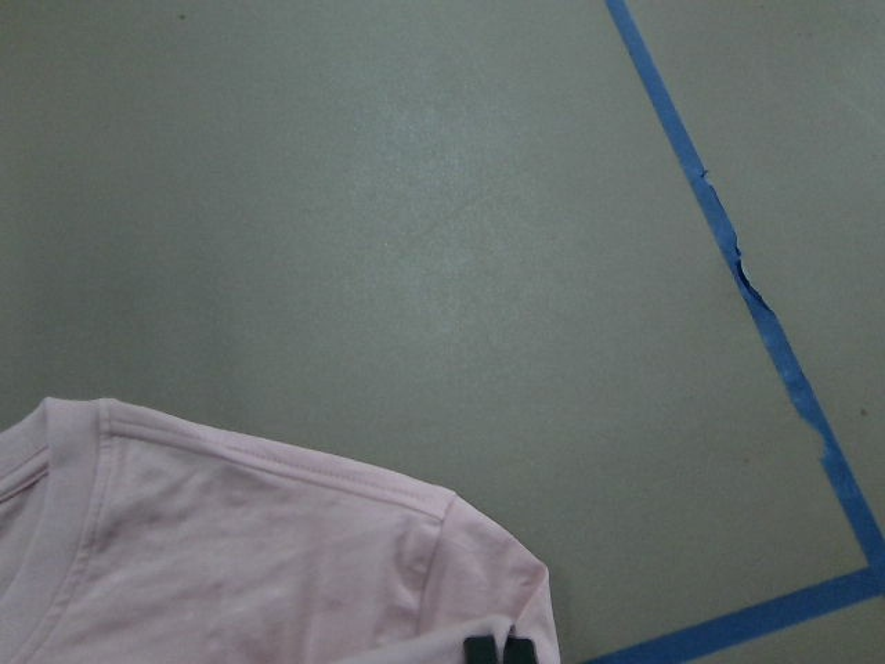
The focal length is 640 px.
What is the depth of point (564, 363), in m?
0.257
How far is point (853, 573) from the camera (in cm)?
23.2
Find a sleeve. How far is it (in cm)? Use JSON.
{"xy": [484, 573], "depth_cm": 22.5}
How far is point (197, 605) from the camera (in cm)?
21.7
